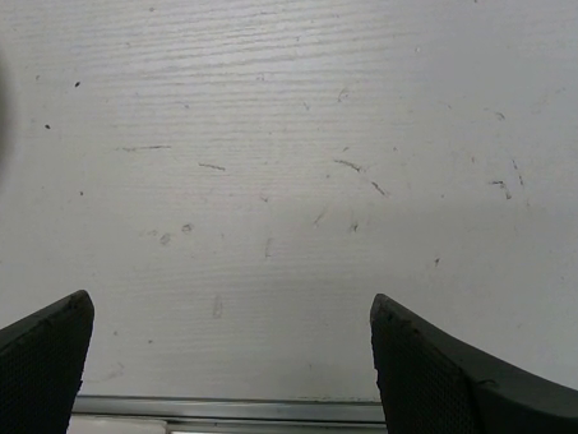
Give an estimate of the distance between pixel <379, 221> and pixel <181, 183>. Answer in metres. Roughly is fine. about 0.12 m
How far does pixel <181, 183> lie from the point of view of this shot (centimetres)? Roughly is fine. about 30 cm
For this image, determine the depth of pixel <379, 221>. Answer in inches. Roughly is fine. about 11 in
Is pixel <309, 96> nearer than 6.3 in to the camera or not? no
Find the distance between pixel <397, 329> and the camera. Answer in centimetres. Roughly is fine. about 12 cm
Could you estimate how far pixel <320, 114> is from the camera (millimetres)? about 291 mm
